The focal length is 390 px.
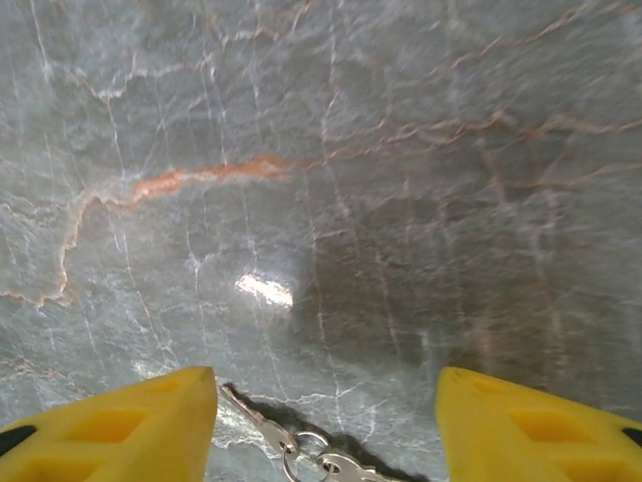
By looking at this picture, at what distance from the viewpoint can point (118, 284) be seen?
13.0 cm

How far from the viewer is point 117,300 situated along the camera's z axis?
5.19 inches

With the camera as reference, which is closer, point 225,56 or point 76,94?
point 225,56

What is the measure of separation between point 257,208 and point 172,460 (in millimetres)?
59

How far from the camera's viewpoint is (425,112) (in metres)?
0.08

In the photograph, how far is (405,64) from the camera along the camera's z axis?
0.08m

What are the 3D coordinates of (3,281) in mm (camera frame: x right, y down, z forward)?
(-129, 18, 155)

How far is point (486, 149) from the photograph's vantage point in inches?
3.14

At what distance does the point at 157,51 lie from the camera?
0.345ft

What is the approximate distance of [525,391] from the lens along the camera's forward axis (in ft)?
0.25

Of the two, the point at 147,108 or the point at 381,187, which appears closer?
the point at 381,187

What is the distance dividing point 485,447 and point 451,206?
1.82 inches

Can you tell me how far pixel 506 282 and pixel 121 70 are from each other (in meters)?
0.12

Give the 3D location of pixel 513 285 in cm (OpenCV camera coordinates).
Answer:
(4.0, 1.0, 8.3)

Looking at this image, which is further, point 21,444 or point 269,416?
point 269,416

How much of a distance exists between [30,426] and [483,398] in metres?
0.08

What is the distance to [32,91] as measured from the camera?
12.7cm

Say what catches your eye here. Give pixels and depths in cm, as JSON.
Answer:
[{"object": "key", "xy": [263, 431], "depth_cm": 11.6}]
